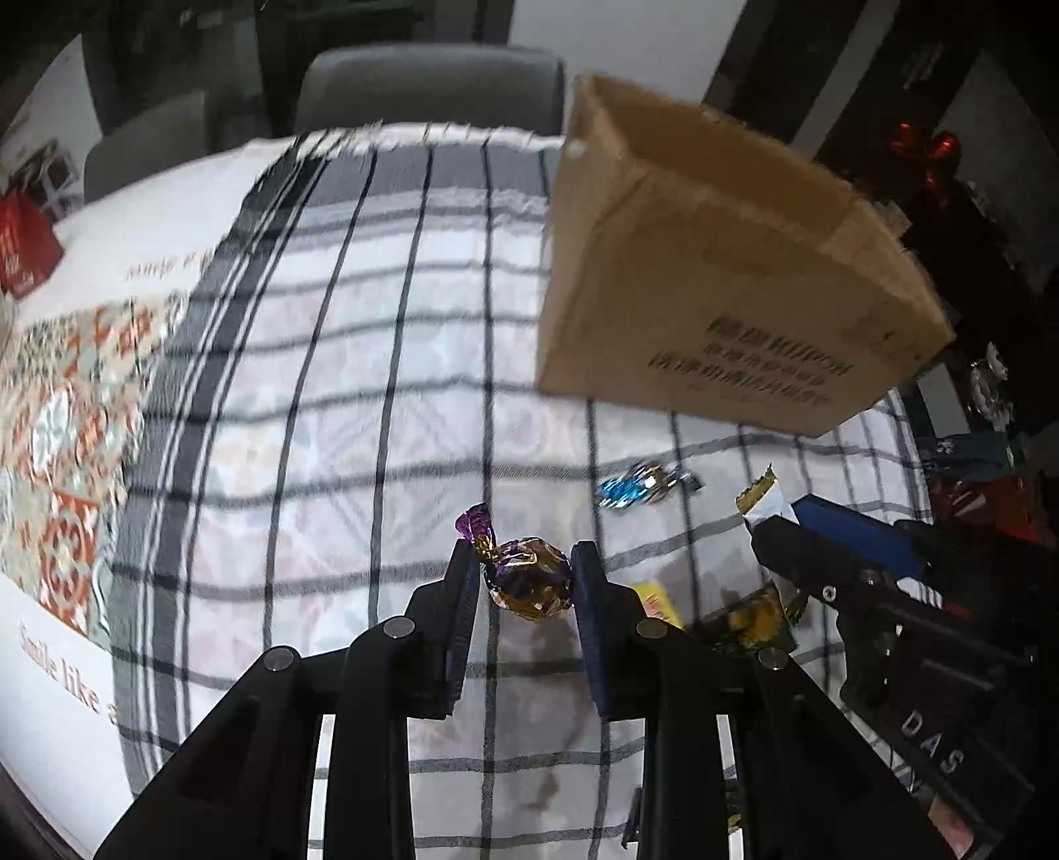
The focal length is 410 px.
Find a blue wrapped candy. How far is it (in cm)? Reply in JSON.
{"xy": [639, 487], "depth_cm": 21.3}
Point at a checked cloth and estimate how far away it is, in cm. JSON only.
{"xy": [371, 411], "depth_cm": 22.1}
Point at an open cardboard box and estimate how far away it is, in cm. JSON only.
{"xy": [722, 265], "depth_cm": 13.3}
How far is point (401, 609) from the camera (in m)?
0.184
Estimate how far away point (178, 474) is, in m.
0.185
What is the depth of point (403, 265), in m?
0.270
